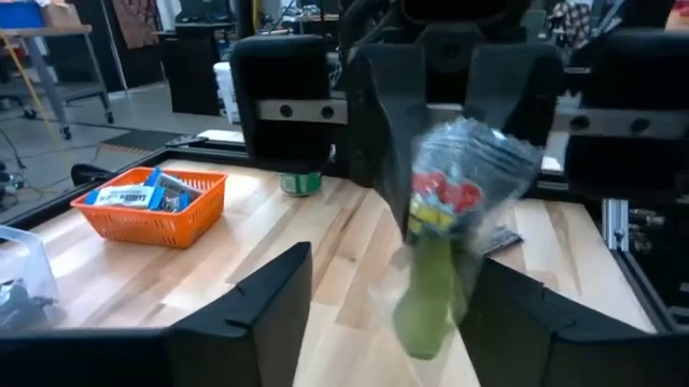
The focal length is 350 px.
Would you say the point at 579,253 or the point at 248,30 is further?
the point at 248,30

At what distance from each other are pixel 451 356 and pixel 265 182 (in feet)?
1.319

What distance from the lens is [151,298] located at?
1.142ft

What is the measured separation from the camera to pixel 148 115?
4.244 m

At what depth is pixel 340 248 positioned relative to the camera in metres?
0.417

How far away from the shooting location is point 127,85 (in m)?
4.835

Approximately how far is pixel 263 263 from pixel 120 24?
5568mm

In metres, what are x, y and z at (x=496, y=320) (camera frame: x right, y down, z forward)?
(0.033, 0.027, 0.076)

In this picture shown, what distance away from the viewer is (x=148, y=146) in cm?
338.8

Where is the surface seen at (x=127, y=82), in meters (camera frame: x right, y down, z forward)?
(-3.076, -1.600, 4.829)

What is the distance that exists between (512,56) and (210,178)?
441mm

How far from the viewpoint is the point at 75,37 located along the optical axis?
3719mm

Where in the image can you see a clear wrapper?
[447, 215]

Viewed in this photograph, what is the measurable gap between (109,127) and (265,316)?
4.667 metres

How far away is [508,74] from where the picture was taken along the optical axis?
11.5 cm

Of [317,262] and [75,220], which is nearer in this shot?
[317,262]

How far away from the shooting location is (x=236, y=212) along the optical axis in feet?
1.631
